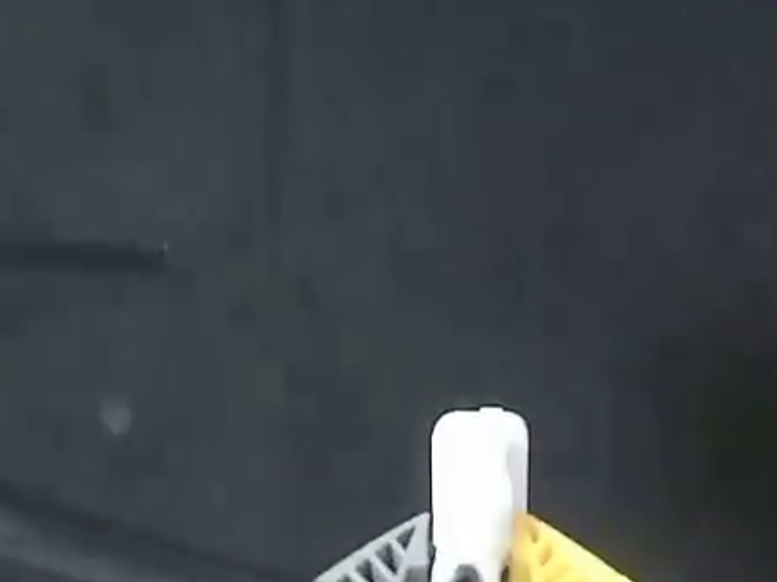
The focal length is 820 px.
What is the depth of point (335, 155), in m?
0.279
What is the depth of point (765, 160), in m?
0.268
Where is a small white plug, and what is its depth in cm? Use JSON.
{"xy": [479, 449], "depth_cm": 11.9}
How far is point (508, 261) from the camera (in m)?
0.266
